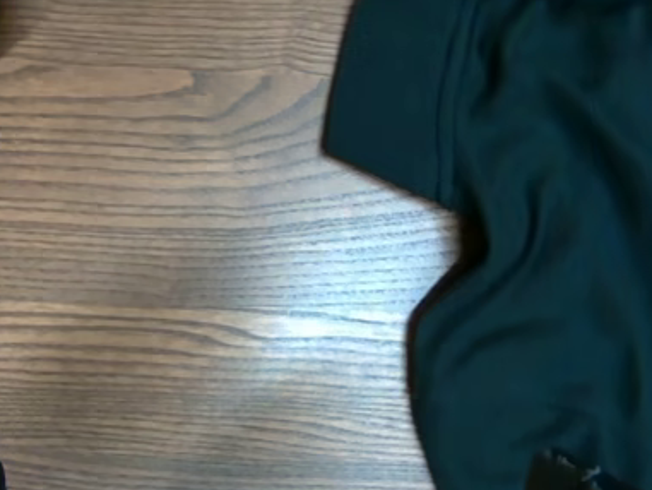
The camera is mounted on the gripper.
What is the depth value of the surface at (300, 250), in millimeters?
279 mm
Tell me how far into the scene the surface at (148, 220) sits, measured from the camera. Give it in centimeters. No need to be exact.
27 cm
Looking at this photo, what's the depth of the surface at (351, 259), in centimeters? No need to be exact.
28 cm
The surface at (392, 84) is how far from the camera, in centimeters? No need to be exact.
30 cm
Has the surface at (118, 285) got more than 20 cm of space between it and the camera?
yes
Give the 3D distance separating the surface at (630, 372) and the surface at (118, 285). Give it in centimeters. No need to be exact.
26 cm
